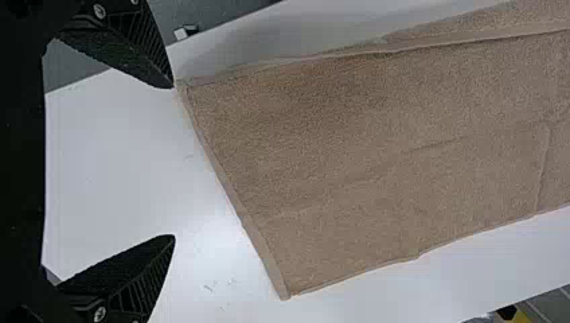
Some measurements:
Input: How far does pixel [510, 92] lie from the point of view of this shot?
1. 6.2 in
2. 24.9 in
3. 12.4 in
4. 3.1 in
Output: 3
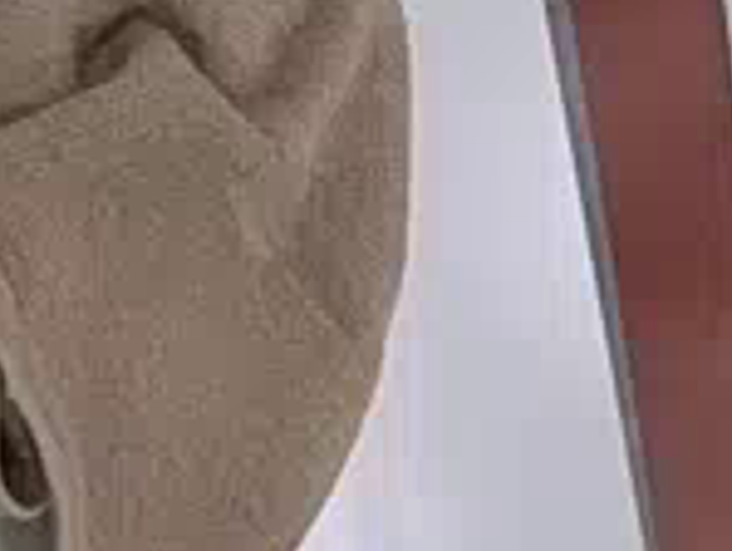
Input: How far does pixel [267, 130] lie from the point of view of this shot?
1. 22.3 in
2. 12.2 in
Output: 2
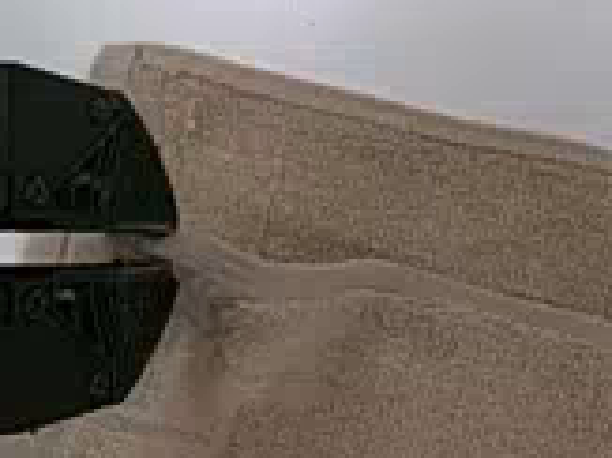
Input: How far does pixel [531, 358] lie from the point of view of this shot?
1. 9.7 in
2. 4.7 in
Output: 1
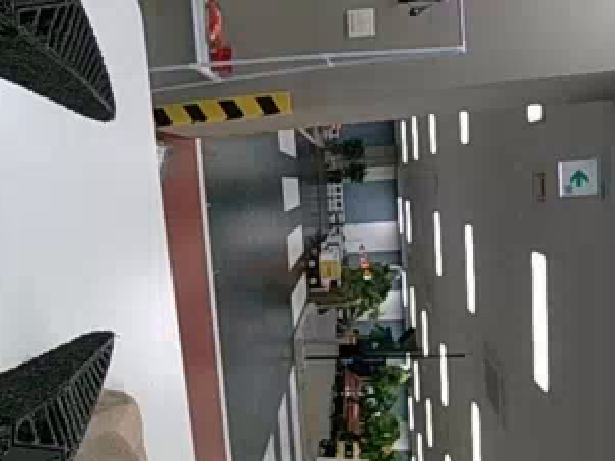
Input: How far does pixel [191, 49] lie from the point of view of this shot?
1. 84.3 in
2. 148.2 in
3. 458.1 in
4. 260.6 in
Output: 1
